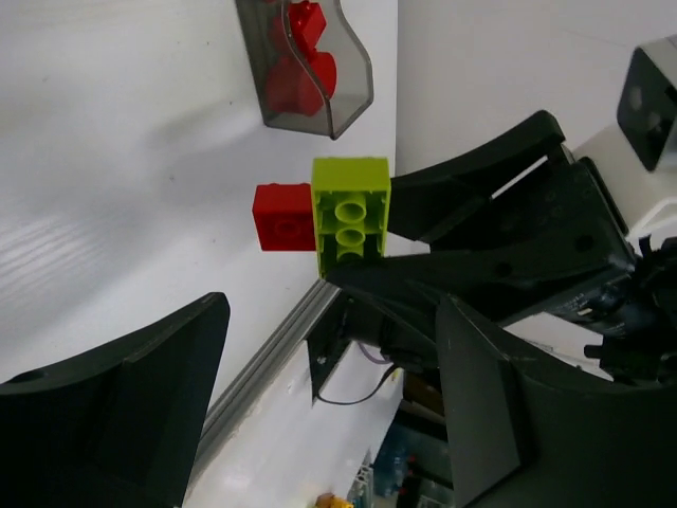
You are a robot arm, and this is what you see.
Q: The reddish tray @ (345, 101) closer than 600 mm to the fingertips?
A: Yes.
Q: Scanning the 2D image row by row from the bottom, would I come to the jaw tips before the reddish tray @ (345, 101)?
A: Yes.
